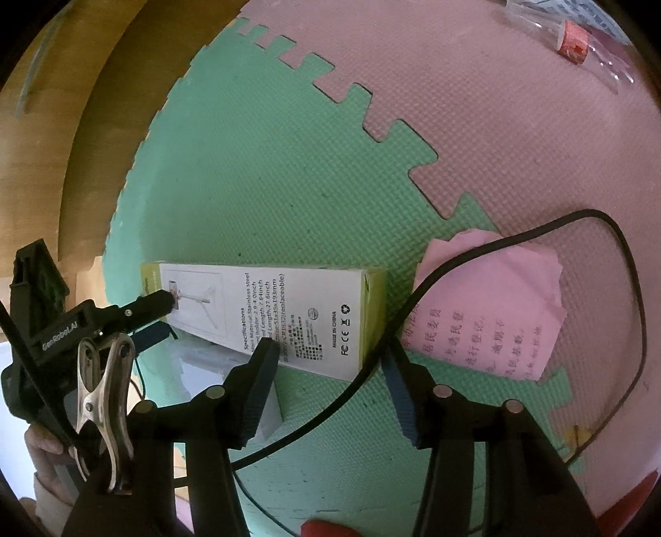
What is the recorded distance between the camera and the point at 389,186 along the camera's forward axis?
0.126 m

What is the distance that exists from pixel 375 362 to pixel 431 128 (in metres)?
0.121

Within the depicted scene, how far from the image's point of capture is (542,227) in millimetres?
89

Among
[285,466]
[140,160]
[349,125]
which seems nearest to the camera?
[349,125]

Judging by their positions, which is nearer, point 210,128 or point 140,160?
point 210,128

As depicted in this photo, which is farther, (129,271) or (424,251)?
(129,271)

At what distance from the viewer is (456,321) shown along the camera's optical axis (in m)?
0.105

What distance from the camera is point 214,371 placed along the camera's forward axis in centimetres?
15.9

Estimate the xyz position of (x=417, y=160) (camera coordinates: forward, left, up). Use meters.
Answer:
(0.117, -0.045, 0.060)

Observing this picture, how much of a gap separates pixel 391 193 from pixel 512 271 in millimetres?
73

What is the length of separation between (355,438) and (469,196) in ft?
0.541

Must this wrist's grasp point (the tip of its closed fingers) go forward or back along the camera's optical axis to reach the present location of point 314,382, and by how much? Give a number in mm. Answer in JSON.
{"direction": "forward", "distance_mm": 29}

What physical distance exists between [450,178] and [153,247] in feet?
0.979

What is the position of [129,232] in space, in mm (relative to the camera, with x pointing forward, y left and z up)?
(287, 298, 67)

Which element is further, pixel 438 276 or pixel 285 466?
pixel 285 466

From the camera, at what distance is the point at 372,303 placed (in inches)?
4.09

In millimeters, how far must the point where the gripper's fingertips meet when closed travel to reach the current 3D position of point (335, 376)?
25

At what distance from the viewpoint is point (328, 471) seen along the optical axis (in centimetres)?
16.5

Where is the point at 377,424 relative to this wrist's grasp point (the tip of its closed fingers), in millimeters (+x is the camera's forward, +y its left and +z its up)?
(12, -29, -57)

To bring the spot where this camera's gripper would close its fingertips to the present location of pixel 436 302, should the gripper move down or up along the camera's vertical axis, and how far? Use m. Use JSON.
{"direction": "up", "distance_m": 0.025}

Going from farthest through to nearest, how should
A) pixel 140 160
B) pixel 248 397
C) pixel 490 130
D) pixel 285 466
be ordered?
pixel 140 160 → pixel 285 466 → pixel 490 130 → pixel 248 397

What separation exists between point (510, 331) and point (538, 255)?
37 mm

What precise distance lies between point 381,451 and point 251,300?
132 mm

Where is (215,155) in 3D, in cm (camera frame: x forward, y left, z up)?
(18.4, 9.8, 10.4)

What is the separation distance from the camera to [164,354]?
0.259 metres

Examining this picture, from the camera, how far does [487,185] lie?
0.103m

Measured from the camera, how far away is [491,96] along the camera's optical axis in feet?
0.300
